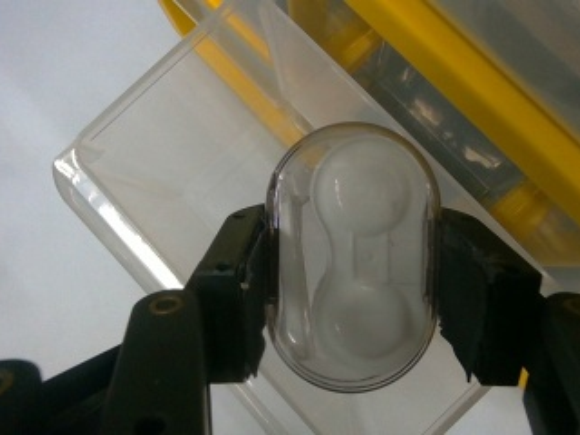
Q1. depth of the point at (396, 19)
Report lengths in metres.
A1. Maybe 0.096 m.

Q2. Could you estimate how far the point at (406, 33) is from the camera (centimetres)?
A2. Approximately 9.6 cm.

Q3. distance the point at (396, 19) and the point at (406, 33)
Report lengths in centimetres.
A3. Looks like 0.4 cm.

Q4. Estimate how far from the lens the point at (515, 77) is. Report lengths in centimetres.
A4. Depth: 8.9 cm.

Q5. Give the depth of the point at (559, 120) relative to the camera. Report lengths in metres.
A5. The depth is 0.086 m.

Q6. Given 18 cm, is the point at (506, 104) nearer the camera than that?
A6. Yes.

